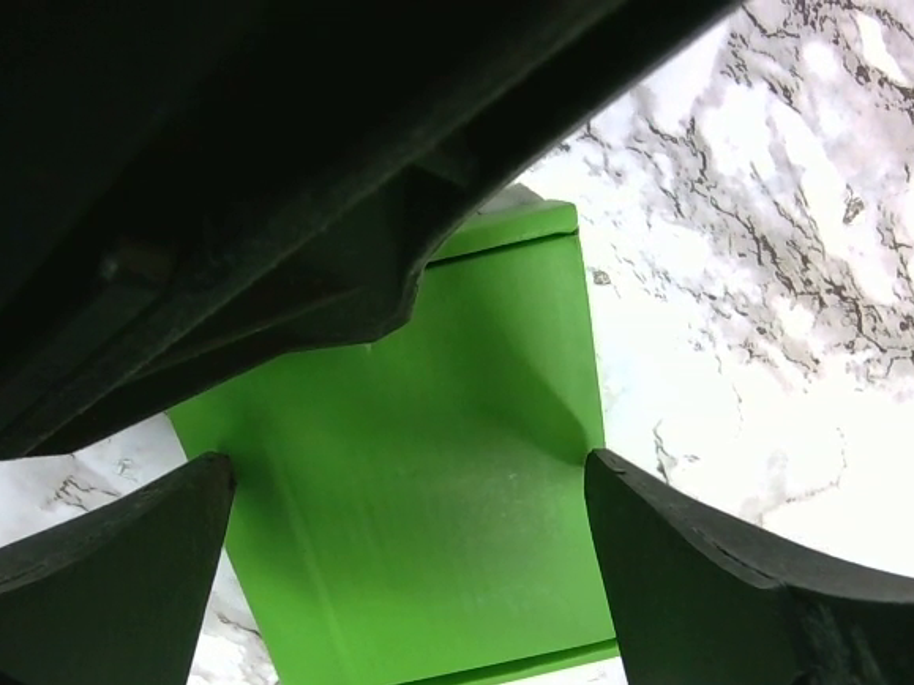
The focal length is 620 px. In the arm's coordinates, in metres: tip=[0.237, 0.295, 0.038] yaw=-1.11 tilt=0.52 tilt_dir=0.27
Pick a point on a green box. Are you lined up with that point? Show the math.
Green box: at (411, 548)
Spot straight below the gripper: (404, 460)
Offset right in the image: about 0.002 m
Offset up in the image: about -0.025 m
Image right, in the arm's axes = (cos(yaw), sin(yaw)) = (cos(-1.11), sin(-1.11)) = (0.445, -0.896)
Image up, in the arm's axes = (-sin(yaw), cos(yaw)) = (0.896, 0.445)
Move = offset right * image right + offset up * image up = 0.002 * (0.445, -0.896) + (-0.025) * (0.896, 0.445) = (-0.022, -0.013) m
New position = tip + move = (0.237, 0.295) + (-0.022, -0.013) = (0.215, 0.282) m
Length of the move = sqrt((-0.022)^2 + (-0.013)^2) = 0.026 m
Lined up (within 0.02 m)? 0.026 >= 0.02, so no
